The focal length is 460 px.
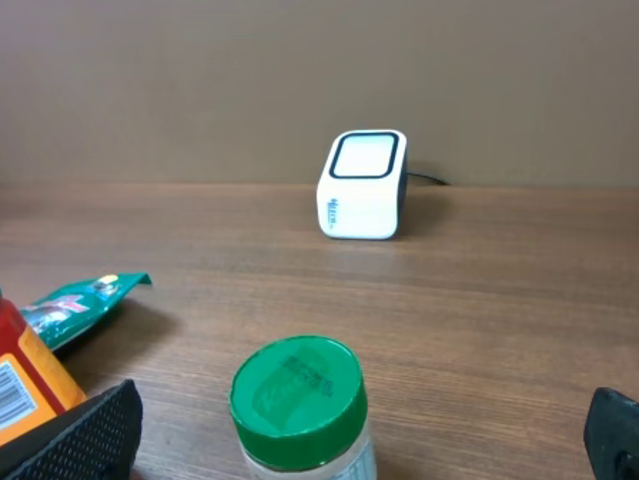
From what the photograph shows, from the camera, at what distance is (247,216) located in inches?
24.67

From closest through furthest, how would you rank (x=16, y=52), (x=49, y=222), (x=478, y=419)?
(x=478, y=419) → (x=49, y=222) → (x=16, y=52)

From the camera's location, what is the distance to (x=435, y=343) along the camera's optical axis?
356 millimetres

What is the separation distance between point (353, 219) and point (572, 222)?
0.24m

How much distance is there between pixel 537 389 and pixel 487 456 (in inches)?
2.59

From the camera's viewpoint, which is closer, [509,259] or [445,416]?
[445,416]

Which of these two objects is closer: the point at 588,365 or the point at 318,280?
the point at 588,365

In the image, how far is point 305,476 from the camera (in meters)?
0.21

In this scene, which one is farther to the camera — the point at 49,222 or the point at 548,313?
the point at 49,222

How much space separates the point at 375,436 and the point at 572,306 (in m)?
0.20

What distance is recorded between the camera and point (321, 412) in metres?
0.21

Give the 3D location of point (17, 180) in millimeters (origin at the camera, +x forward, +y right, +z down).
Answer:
(915, -560, -111)

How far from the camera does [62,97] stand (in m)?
0.78

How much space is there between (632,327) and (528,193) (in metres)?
0.26

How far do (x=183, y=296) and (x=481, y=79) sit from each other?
416 millimetres

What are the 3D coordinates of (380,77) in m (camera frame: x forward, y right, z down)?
(0.580, 0.078, -0.205)

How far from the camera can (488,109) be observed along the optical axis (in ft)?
1.81

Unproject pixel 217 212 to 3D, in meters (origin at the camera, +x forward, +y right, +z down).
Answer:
(0.651, -0.138, -0.038)

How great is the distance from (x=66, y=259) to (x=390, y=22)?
48.5cm

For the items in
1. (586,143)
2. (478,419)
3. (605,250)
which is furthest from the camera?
(586,143)

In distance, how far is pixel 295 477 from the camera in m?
0.21

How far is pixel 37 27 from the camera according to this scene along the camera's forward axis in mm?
723

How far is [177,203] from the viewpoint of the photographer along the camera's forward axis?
0.70 metres
